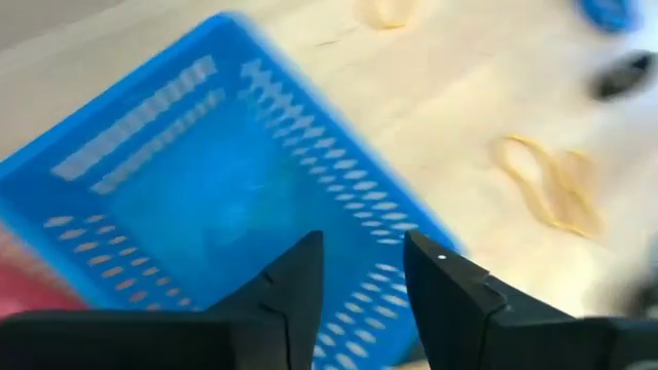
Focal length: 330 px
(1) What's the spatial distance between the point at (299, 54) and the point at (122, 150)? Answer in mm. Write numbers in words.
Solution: One hundred sixteen millimetres.
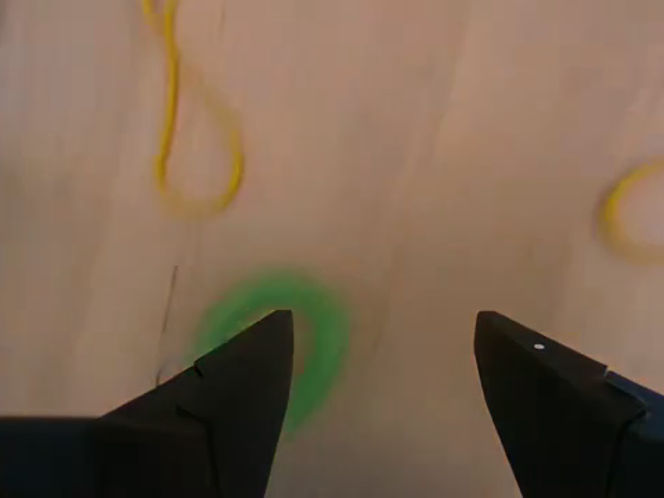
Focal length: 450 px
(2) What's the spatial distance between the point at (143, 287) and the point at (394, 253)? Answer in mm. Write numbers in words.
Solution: Seventy-seven millimetres.
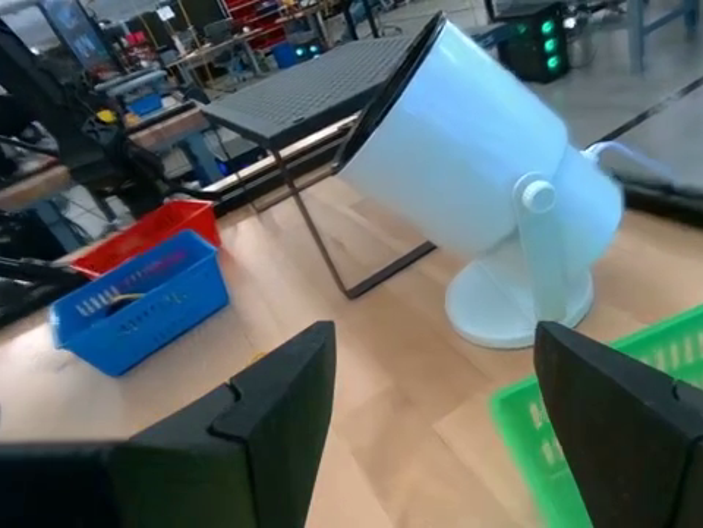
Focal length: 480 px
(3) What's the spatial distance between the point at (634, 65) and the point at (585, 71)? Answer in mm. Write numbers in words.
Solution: Three hundred forty-three millimetres.
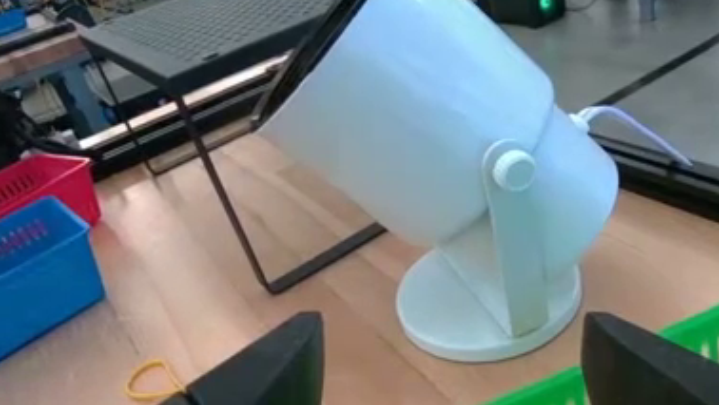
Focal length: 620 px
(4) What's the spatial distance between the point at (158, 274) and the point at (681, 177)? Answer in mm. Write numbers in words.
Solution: Three hundred seventy-five millimetres.
